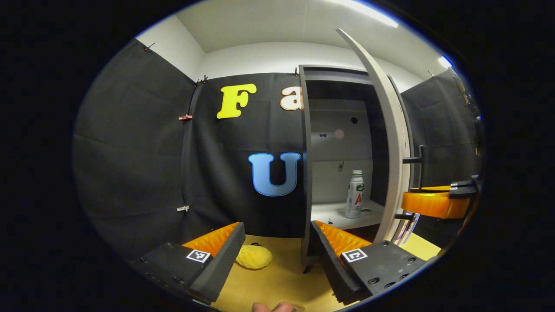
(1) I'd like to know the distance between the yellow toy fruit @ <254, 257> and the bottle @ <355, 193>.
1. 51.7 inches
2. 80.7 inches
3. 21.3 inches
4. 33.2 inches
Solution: 3.
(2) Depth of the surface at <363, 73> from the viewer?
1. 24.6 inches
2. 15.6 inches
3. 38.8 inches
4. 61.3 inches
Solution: 2.
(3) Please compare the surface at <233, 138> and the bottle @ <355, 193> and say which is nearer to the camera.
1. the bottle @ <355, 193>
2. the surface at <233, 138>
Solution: 1.
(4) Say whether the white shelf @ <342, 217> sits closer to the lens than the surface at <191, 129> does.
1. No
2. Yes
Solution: 2.
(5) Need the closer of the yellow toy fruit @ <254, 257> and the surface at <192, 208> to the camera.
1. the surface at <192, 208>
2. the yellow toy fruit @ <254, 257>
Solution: 2.
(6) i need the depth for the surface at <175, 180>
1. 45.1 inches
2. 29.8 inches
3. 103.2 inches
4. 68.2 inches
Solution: 2.
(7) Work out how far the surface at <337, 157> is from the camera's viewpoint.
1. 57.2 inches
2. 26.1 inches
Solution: 2.
